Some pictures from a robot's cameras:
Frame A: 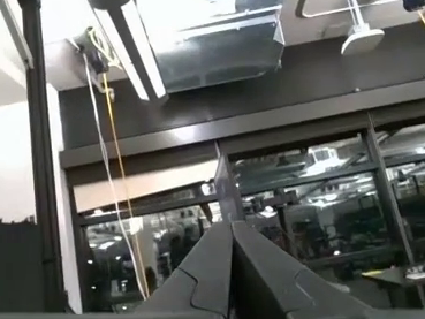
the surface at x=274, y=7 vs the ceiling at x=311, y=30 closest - the surface at x=274, y=7
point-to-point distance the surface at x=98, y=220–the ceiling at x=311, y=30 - 10 feet
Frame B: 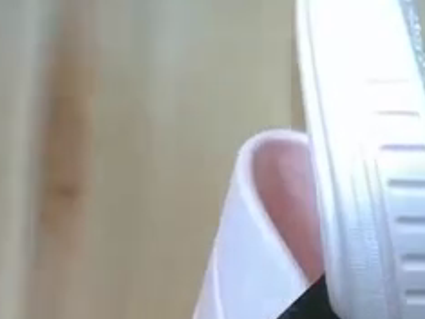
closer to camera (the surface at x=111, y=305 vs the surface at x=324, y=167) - the surface at x=324, y=167
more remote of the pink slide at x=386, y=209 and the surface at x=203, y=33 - the surface at x=203, y=33
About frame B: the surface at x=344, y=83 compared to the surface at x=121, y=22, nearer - the surface at x=344, y=83
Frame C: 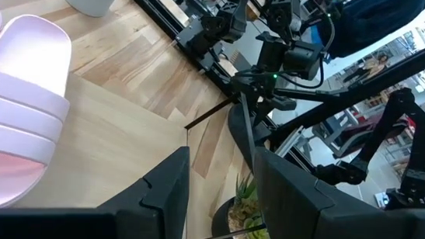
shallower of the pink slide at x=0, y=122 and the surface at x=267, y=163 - the surface at x=267, y=163
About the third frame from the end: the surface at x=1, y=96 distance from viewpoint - 12 feet
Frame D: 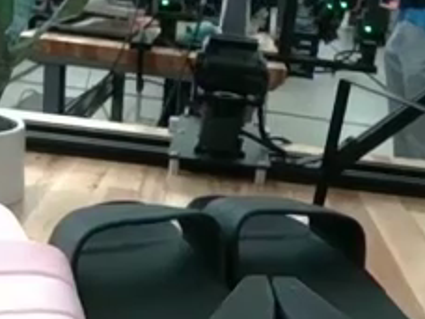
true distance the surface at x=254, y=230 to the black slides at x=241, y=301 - 1 foot
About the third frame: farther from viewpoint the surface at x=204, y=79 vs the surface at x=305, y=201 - the surface at x=204, y=79
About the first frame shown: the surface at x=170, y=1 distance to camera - 9 feet
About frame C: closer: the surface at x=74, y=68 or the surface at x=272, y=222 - the surface at x=272, y=222
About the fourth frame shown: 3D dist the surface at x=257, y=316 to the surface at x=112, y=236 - 1 foot
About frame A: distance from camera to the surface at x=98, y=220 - 13 feet
